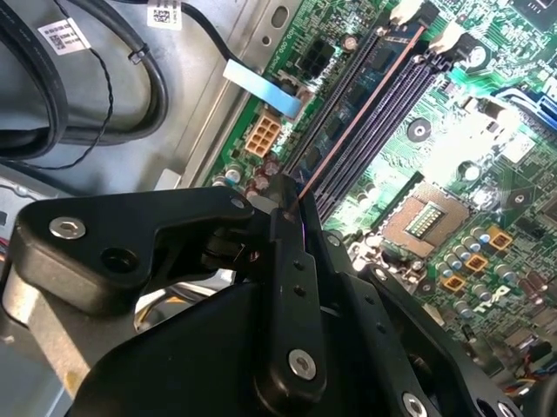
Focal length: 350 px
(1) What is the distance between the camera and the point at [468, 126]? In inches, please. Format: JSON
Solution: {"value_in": 6.7}
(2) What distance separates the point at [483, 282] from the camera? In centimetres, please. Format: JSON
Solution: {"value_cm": 22.0}
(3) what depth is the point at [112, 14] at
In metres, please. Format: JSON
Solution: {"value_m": 0.144}
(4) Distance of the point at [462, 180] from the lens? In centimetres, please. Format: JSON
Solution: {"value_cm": 18.5}
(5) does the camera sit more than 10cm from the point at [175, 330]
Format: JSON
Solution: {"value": false}
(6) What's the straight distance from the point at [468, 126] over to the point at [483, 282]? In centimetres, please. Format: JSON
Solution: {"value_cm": 10.9}
